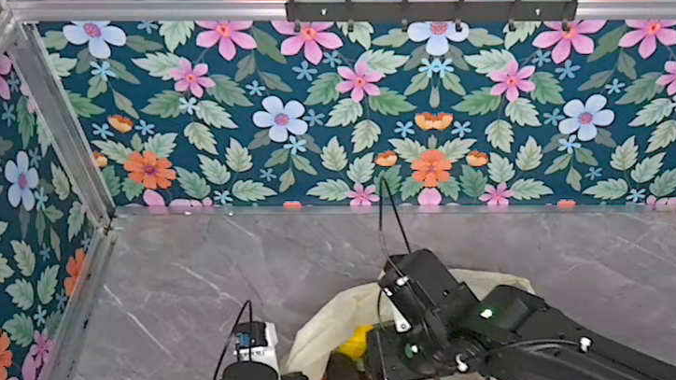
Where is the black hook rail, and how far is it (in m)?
(406, 10), 0.939 m
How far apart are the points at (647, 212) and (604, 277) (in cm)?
19.7
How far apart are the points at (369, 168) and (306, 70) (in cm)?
21.7
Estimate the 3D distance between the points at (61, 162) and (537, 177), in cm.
81.5
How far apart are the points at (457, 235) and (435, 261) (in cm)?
53.2
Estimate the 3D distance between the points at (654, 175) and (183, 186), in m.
0.843
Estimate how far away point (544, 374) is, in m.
0.588
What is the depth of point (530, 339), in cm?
59.3
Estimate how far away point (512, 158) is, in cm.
118.4
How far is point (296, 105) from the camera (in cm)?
110.0
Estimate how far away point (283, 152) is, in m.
1.175
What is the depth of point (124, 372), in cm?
102.5
